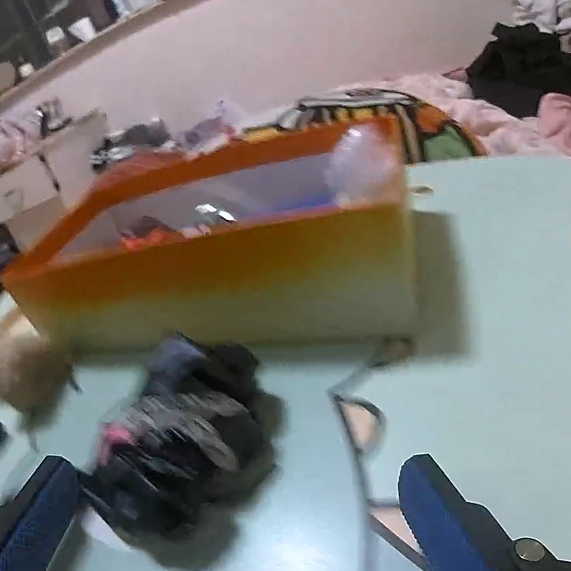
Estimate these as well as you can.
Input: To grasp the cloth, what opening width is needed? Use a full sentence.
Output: The real-world width of the cloth is close to 2 inches.
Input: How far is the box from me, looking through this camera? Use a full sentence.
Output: Along the camera's viewing axis, the box is 7 inches out.
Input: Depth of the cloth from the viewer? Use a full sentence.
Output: From the viewpoint of this photo, the cloth is 6 inches away.
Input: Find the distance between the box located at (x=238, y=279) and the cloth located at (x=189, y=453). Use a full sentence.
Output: The real-world distance between the box and the cloth is approximately 3 inches.
